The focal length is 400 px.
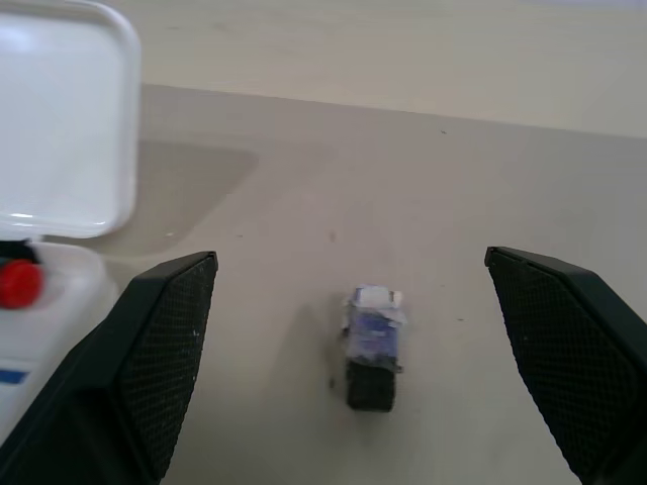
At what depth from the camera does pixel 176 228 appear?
19.0 centimetres

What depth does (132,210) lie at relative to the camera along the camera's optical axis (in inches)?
7.67

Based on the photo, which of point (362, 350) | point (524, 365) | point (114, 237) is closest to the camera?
point (524, 365)

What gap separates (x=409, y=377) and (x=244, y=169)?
5.91 inches

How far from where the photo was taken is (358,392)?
130 mm

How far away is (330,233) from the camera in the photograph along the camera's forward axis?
19.0 cm

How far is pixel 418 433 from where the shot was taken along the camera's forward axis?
115mm

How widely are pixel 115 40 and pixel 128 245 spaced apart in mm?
90

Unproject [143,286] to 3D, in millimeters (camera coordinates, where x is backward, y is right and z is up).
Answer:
(-73, -32, -8)

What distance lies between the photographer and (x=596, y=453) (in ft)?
0.208

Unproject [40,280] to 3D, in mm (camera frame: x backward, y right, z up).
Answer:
(-155, -110, -15)

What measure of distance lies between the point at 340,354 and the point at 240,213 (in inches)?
3.64

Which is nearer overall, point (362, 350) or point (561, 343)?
point (561, 343)

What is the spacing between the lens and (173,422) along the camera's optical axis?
0.072m

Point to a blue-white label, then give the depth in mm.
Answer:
[370, 348], 140 mm

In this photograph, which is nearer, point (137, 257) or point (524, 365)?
point (524, 365)

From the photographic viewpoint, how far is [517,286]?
88 mm

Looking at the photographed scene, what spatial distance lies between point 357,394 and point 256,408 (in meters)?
0.033
